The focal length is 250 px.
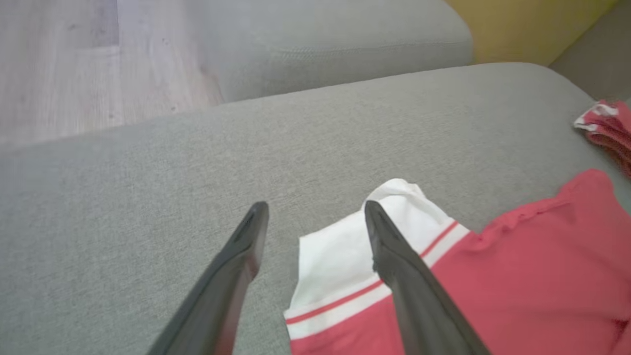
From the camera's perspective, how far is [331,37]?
0.421 meters

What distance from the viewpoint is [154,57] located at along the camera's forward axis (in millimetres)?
807

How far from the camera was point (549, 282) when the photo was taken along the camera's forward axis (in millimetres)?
190

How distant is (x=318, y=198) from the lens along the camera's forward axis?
0.207 metres

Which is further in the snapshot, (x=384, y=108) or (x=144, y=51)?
(x=144, y=51)

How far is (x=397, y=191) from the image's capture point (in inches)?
7.57

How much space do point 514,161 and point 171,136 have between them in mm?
365

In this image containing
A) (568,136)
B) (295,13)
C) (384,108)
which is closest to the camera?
(384,108)

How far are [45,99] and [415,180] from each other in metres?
0.975

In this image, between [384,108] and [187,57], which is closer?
[384,108]

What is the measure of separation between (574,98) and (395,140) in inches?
16.00

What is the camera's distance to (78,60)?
2.435ft

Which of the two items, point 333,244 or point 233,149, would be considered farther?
point 233,149

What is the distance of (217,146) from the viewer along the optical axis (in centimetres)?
22.6

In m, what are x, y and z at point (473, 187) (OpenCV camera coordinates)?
(0.157, 0.010, 0.241)

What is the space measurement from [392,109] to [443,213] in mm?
150

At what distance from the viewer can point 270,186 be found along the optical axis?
0.207 metres

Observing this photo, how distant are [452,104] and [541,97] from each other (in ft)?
0.641

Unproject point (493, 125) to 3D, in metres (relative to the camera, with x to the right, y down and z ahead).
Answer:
(0.223, -0.065, 0.306)

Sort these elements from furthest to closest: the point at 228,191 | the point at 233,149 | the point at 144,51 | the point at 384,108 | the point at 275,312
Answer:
the point at 144,51 → the point at 384,108 → the point at 233,149 → the point at 228,191 → the point at 275,312

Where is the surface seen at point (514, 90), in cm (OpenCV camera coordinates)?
(30.9, -13.6, 37.6)

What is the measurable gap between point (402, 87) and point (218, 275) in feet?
1.092

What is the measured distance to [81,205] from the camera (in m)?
0.177
